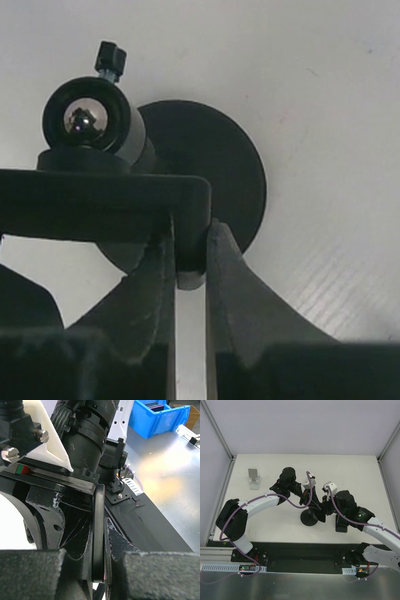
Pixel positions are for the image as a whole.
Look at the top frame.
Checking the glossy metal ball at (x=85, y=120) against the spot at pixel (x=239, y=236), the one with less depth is the glossy metal ball at (x=85, y=120).
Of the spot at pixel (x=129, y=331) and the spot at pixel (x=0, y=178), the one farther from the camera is the spot at pixel (x=0, y=178).
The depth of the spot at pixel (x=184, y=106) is 0.327m.
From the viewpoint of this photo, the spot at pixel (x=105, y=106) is 0.163m away.
